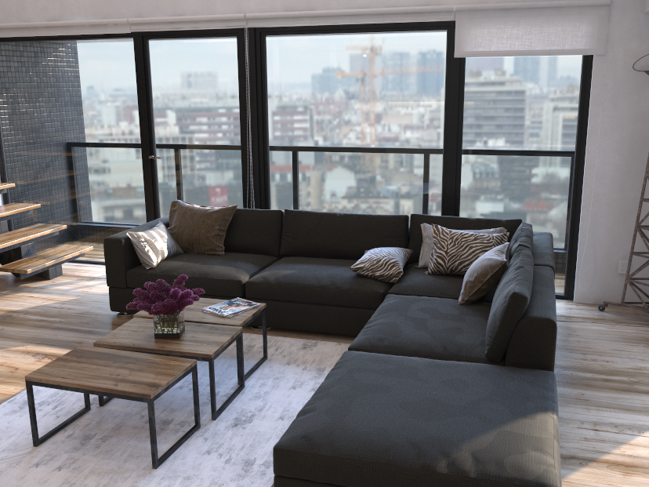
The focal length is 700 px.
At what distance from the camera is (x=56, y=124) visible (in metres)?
6.30

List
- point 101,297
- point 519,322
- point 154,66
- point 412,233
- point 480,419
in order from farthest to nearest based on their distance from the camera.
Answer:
1. point 154,66
2. point 101,297
3. point 412,233
4. point 519,322
5. point 480,419

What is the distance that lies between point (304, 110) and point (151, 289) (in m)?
2.51

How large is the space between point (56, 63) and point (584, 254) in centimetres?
470

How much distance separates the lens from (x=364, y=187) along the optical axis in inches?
221

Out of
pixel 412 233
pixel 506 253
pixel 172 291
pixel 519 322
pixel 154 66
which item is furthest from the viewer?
pixel 154 66

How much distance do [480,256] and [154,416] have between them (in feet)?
7.86

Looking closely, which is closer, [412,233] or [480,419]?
[480,419]

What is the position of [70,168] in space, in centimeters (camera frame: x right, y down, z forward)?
(-231, -68, 635)

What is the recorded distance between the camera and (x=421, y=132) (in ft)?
17.6

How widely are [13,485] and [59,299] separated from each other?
2.73 meters

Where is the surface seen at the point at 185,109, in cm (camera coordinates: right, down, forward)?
(-118, -114, 591)

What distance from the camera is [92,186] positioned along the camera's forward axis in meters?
6.33

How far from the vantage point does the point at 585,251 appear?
16.8 feet

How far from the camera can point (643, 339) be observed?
445cm

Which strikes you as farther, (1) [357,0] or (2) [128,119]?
(2) [128,119]

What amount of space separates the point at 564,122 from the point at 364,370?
2.89m

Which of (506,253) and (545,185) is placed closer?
(506,253)

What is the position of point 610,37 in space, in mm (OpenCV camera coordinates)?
(1957, -1407, 4779)

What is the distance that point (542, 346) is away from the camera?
3149 millimetres

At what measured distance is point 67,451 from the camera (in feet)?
10.3

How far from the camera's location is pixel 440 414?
104 inches

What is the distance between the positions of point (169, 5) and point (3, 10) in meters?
1.63
